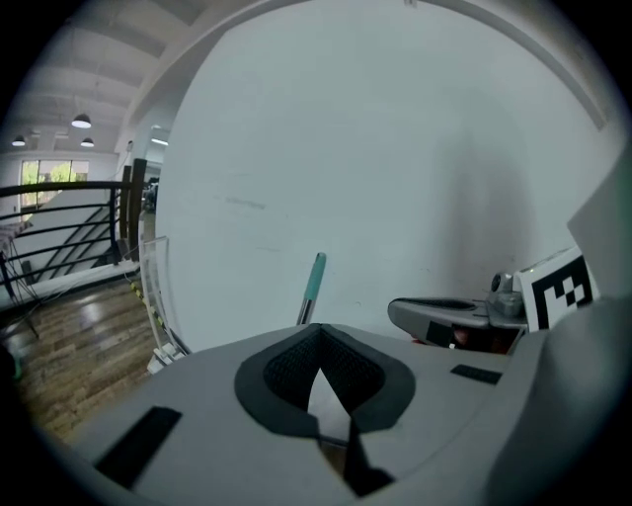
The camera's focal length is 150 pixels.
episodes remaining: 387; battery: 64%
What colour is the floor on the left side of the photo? Brown
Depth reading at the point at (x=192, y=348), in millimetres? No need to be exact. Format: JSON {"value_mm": 624}
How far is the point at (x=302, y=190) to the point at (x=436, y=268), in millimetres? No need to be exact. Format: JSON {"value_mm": 316}
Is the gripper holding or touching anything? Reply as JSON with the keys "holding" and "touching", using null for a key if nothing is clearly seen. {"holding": null, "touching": null}
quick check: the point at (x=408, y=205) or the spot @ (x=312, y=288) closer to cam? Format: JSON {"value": "point at (x=408, y=205)"}
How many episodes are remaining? 387 episodes
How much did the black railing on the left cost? Can't tell from a photo
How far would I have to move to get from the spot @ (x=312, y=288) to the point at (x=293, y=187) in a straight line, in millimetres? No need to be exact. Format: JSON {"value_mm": 226}
